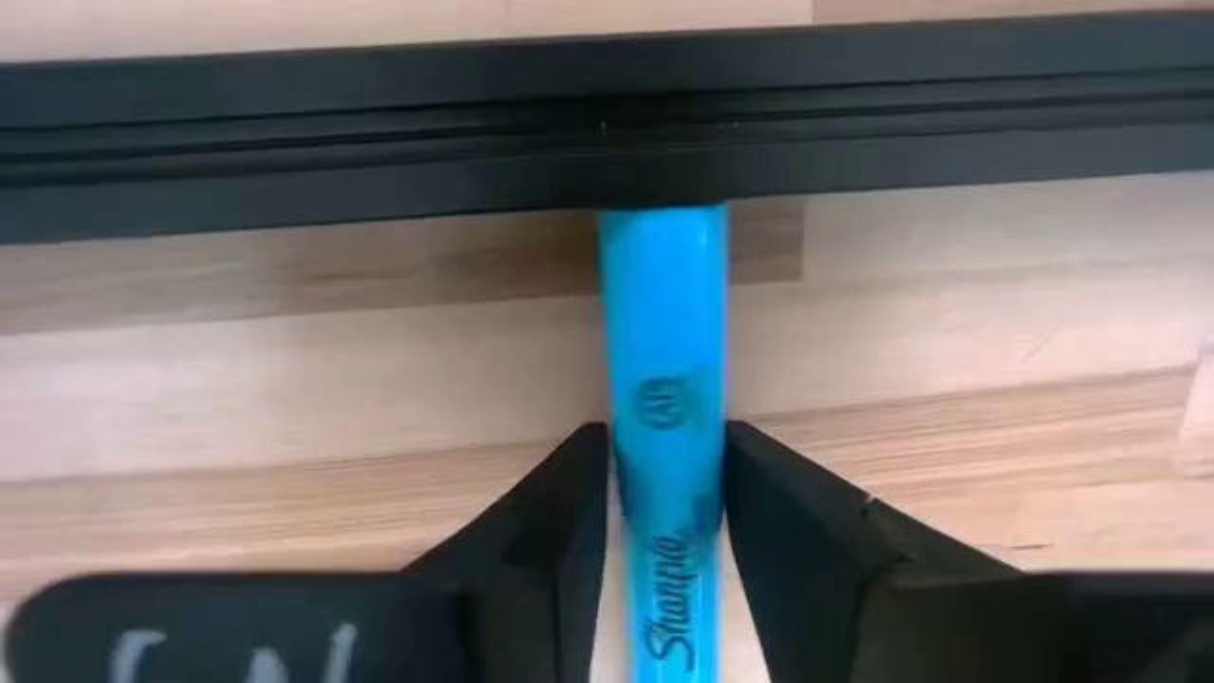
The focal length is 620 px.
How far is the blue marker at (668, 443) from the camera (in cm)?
9.0
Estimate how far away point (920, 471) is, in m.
0.12
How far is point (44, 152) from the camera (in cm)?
6.8
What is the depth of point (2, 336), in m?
0.09
